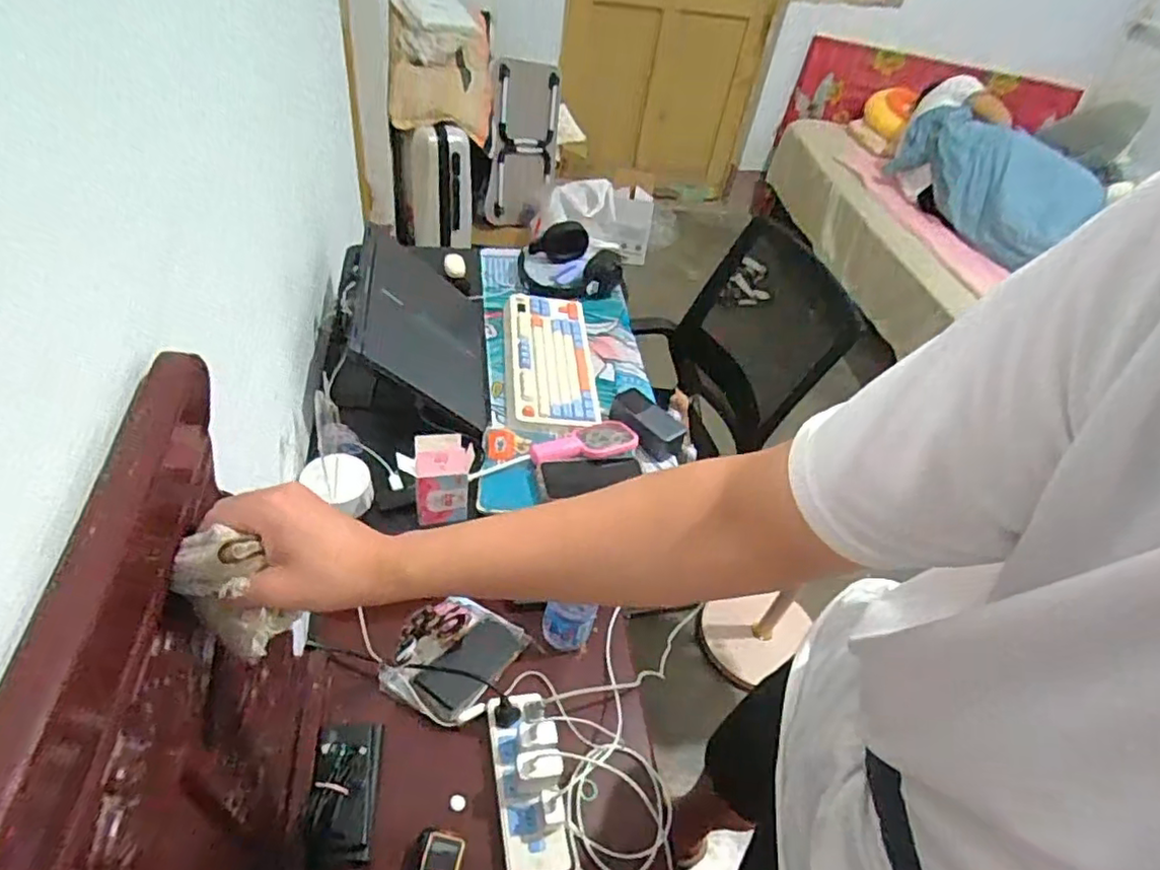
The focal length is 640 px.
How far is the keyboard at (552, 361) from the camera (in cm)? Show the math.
Edges: (529, 295), (544, 428)
Actual span ≈ 24.6 cm
Apparent span = √((544 − 529)² + (428 − 295)²) = 134 px
Distance from the camera = focal length × actual span / apparent span = 640 × 24.6 / 134 = 117.5 cm
